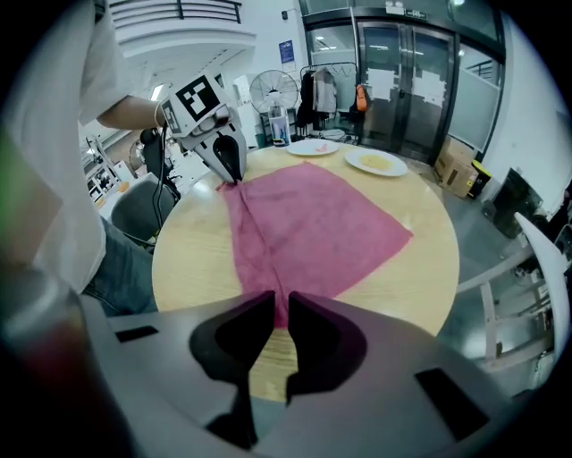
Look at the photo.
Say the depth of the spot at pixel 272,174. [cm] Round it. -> Maybe 29 cm.
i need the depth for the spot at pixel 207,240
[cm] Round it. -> The depth is 19 cm.
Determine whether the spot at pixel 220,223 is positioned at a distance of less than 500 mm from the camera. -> yes
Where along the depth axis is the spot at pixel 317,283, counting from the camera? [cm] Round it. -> Roughly 13 cm from the viewpoint.
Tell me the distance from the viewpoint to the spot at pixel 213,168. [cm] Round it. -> Close to 21 cm.
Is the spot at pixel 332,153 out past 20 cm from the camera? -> yes
